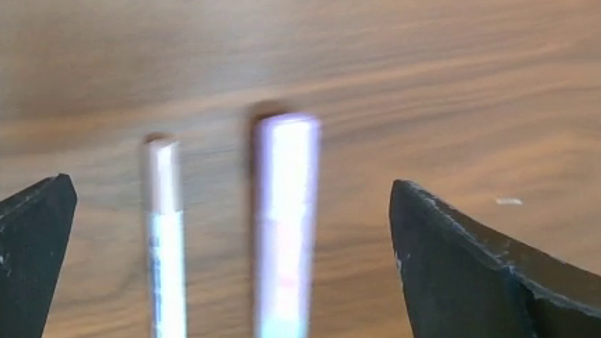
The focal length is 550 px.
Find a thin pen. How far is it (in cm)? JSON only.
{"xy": [167, 266], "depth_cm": 24.1}
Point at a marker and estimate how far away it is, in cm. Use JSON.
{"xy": [285, 231], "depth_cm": 24.7}
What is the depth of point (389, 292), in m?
0.296
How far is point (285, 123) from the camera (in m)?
0.235
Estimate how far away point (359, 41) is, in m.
0.259
